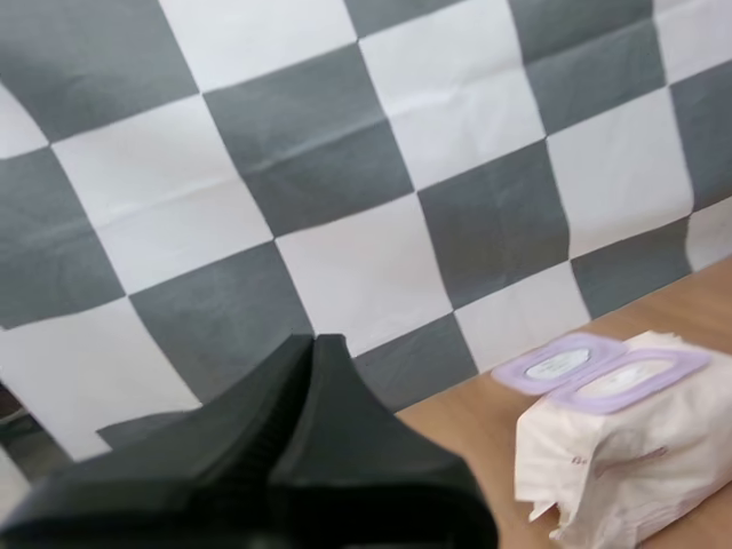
Operator: Which is closer to where the photo was taken from, the pack seen at (622,456) or pixel (507,470)? Use a full sentence.
Robot: Of the two, the pack seen at (622,456) and pixel (507,470), the one nearest the camera is the pack seen at (622,456).
Operator: Which is closer to where the photo was taken from, pixel (78,523) or pixel (233,235)? Use a full sentence.
Robot: Of the two, pixel (78,523) and pixel (233,235), the one nearest the camera is pixel (78,523).
Operator: Which is closer to where the photo was taken from, pixel (546,316) or pixel (200,164)? Use a full sentence.
Robot: Of the two, pixel (546,316) and pixel (200,164), the one nearest the camera is pixel (200,164).
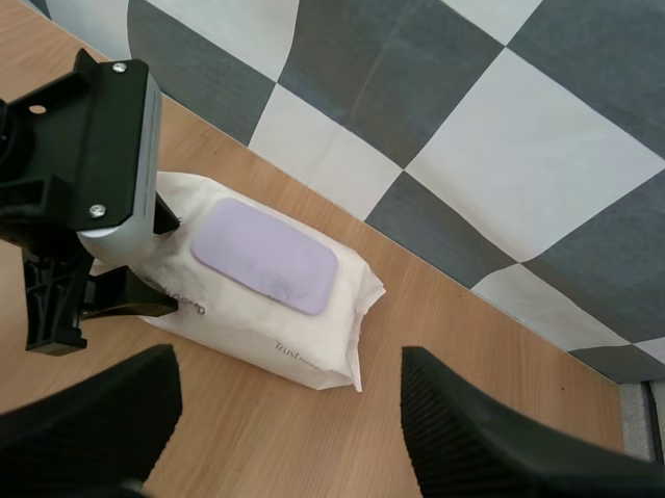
Operator: Which is closer to where the photo was taken from, pixel (1,137) or pixel (314,456)? Use a full sentence.
Robot: Of the two, pixel (1,137) and pixel (314,456), the one nearest the camera is pixel (1,137).
Operator: Which is closer to where the photo was taken from, pixel (459,282) or the lid seen at (266,256)? Use a full sentence.
Robot: Of the two, pixel (459,282) and the lid seen at (266,256), the one nearest the camera is the lid seen at (266,256).
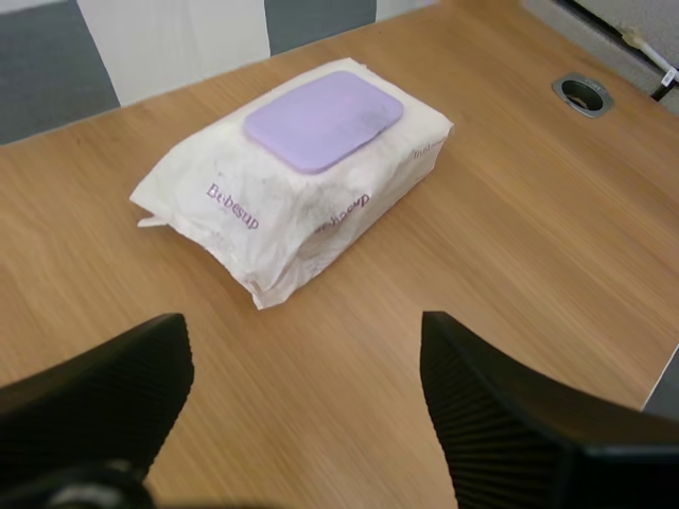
Operator: Which is closer to where the photo was taken from, the lid seen at (324,119) or the round grommet seen at (580,93)? Use a full sentence.
Robot: Of the two, the lid seen at (324,119) and the round grommet seen at (580,93), the one nearest the camera is the lid.
Operator: Which is closer to where the photo was taken from, pixel (323,351) or pixel (298,484)? Use a full sentence.
Robot: Of the two, pixel (323,351) and pixel (298,484), the one nearest the camera is pixel (298,484).
